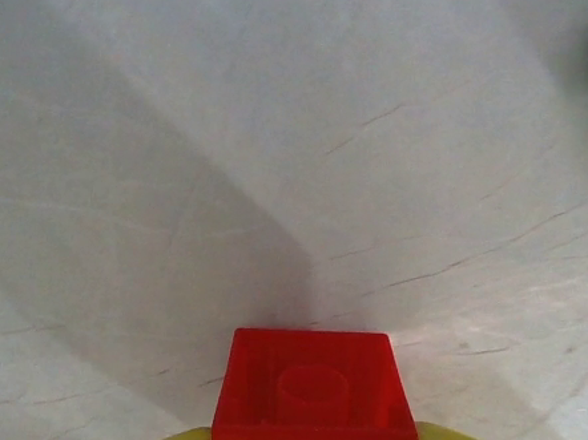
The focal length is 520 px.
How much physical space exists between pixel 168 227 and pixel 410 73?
0.179 feet

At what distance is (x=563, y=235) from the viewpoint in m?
0.107

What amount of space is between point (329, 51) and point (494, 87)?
1.25 inches

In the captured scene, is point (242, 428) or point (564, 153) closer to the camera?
point (242, 428)

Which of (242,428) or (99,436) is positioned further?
(99,436)

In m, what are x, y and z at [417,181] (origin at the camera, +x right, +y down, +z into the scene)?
(0.024, -0.007, 0.103)

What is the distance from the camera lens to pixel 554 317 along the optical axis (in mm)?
112

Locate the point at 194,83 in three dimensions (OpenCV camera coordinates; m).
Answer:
(-0.018, -0.025, 0.097)

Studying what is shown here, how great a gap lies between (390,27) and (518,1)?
0.023m

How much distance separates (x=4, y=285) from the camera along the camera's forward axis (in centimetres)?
10.6

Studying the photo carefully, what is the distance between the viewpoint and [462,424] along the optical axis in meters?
0.119

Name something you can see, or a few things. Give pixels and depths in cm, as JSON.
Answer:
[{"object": "small red studded plastic brick", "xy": [311, 383], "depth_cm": 9.0}]

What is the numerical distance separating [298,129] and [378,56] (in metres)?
0.019

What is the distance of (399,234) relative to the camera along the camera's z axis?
10.6cm

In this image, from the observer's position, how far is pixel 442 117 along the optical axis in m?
0.100

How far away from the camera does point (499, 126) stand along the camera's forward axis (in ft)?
0.330

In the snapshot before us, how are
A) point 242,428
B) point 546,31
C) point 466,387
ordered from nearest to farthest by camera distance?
point 242,428 < point 546,31 < point 466,387

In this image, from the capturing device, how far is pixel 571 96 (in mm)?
99
